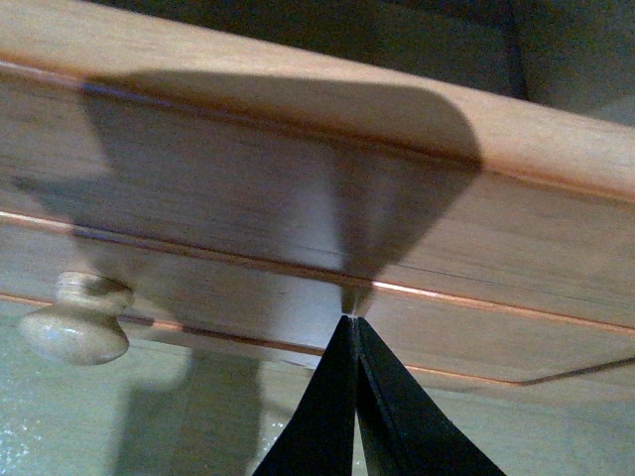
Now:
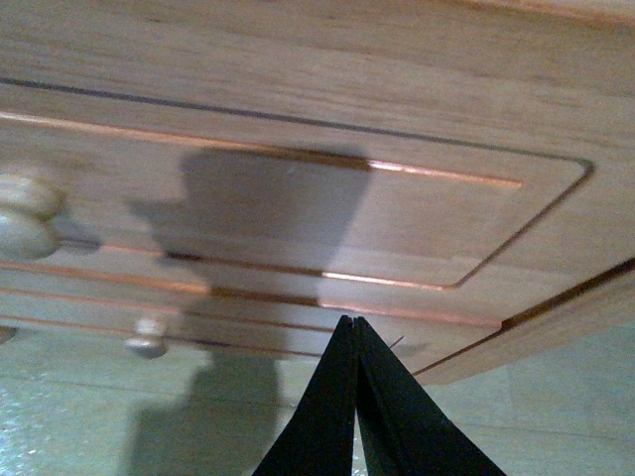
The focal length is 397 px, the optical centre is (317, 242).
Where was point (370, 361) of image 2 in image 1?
on the gripper
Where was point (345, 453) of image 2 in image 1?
on the gripper
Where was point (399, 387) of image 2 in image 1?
on the gripper
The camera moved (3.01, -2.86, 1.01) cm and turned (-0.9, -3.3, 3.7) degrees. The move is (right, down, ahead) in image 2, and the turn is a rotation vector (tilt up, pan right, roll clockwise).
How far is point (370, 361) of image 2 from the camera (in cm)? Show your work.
In image 1: it moves with the camera, so can't triangulate
Estimated depth ≈ 8.1 cm
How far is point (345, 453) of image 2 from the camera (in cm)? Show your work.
In image 1: it moves with the camera, so can't triangulate
Estimated depth ≈ 5.9 cm
